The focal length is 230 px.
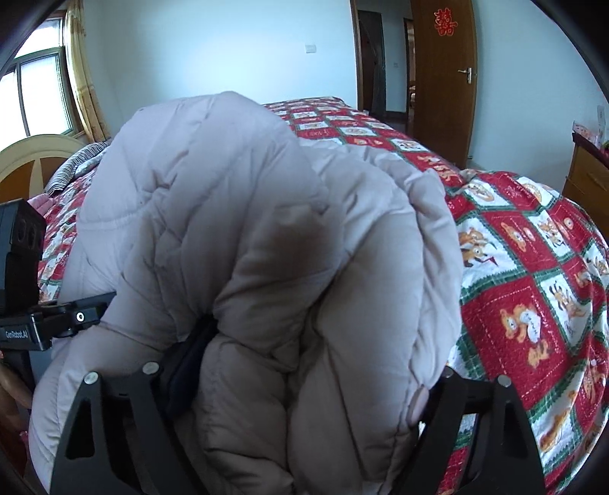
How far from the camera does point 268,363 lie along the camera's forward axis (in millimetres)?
100

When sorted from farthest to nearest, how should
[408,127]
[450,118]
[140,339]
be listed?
[408,127], [450,118], [140,339]

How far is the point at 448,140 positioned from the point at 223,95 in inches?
100.95

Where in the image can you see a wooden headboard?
(34, 159)

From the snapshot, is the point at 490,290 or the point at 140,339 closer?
the point at 140,339

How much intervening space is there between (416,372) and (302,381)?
53 mm

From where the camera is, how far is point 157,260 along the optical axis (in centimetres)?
10.4

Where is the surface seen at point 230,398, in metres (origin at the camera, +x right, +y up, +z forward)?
(-0.027, -0.056, 0.081)

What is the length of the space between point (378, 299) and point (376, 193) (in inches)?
2.05

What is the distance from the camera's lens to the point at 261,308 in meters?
0.099

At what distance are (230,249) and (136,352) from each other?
0.246ft

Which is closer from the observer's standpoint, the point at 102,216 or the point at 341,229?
the point at 341,229

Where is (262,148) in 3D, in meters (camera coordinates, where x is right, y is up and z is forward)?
(-0.016, 0.053, 0.100)

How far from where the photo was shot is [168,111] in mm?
113

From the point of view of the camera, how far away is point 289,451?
8.1 cm

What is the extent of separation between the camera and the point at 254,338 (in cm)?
9.8

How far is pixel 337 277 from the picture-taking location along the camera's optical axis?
0.104 m

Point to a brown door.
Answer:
(441, 76)

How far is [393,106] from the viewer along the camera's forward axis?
10.608ft
